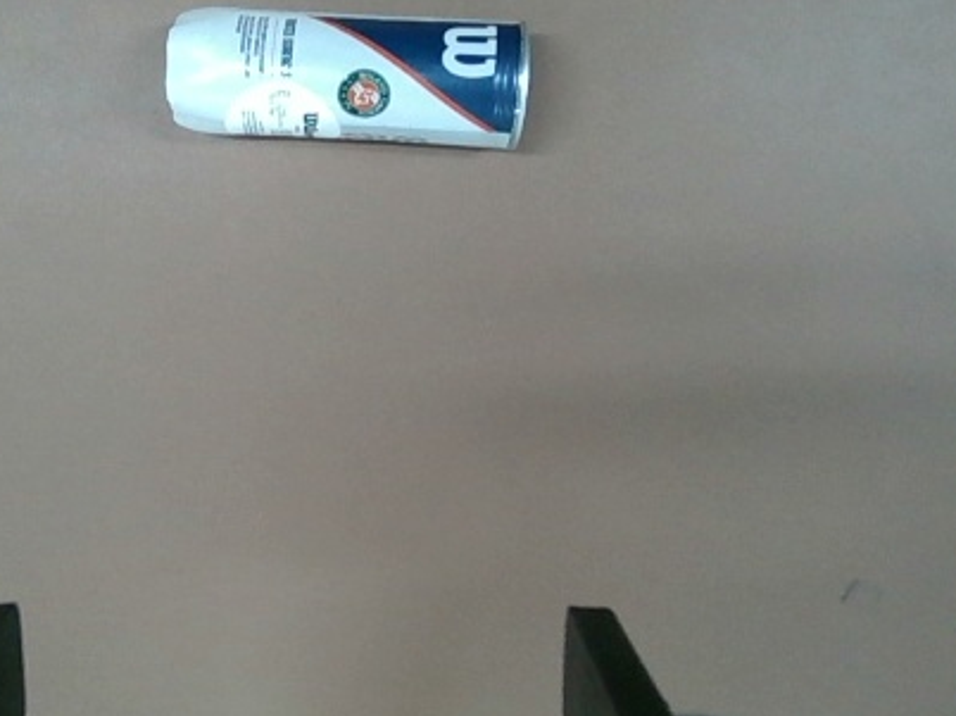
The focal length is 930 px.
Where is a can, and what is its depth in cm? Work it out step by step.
Location: (246, 70)
Edges: (168, 67), (527, 86)
Apparent span = √((527 − 168)² + (86 − 67)²) = 360 px
True span ≈ 20.7 cm
Depth = focal length × true span / apparent span = 930 × 20.7 / 360 = 53.5 cm
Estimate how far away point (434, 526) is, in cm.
64.1
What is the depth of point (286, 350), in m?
0.626
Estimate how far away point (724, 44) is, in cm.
58.6
